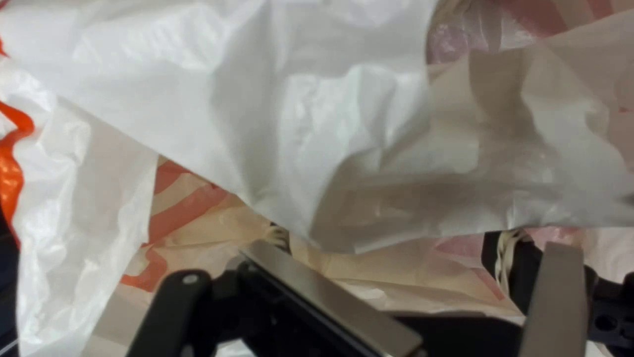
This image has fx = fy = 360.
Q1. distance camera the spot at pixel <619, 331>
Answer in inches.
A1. Approx. 4.4 inches

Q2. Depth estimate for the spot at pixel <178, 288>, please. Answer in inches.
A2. Approx. 3.8 inches

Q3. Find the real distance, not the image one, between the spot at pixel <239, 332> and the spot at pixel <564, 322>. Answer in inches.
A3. Approx. 3.4 inches

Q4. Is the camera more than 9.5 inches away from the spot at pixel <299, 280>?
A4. Nope

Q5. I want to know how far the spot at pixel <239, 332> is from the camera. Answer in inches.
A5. Approx. 4.3 inches

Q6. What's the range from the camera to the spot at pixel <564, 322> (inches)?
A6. Approx. 3.2 inches

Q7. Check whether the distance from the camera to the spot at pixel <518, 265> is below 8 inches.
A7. Yep

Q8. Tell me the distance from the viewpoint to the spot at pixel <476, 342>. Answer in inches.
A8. Approx. 3.3 inches

